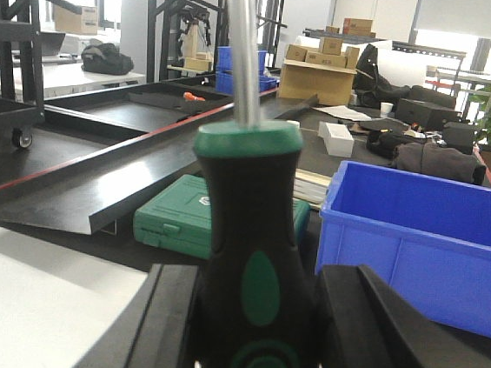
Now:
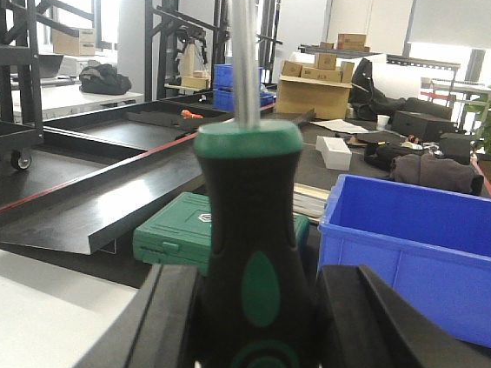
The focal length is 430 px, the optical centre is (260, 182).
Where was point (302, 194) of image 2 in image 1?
[304, 180]
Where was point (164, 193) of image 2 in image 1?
[165, 175]
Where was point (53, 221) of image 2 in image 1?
[54, 200]
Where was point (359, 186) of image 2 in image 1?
[361, 173]
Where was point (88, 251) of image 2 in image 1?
[88, 231]
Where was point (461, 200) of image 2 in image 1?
[462, 190]
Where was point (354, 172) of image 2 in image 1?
[356, 159]
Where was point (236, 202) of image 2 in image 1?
moved
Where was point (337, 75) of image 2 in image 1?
[342, 60]
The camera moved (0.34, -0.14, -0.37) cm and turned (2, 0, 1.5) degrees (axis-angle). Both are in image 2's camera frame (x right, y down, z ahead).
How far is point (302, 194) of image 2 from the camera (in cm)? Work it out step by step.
Match in image 1: (304, 180)
Lens distortion: small
Corrected for the turn = (304, 180) rotated by (-2, 0, -1.5) degrees = (304, 194)
Disparity in x = 304 - 302 = 2 px, too small to triangulate
Estimated depth ≈ 134.4 cm
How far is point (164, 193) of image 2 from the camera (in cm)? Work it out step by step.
Match in image 1: (165, 175)
Lens distortion: small
Corrected for the turn = (165, 175) rotated by (-2, 0, -1.5) degrees = (165, 192)
Disparity in x = 165 - 164 = 1 px, too small to triangulate
Estimated depth ≈ 105.1 cm
